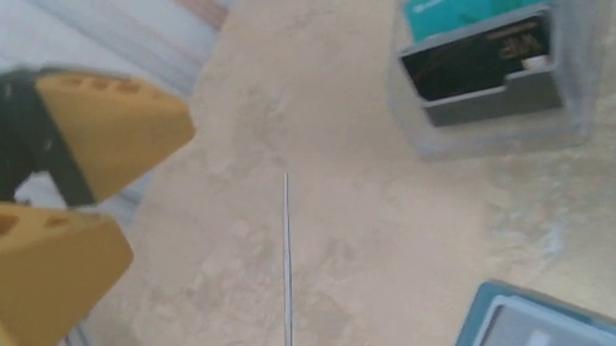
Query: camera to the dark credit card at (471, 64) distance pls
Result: Around 27 cm.
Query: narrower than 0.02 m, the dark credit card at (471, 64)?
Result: No
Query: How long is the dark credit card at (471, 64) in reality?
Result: It measures roughly 8 cm.
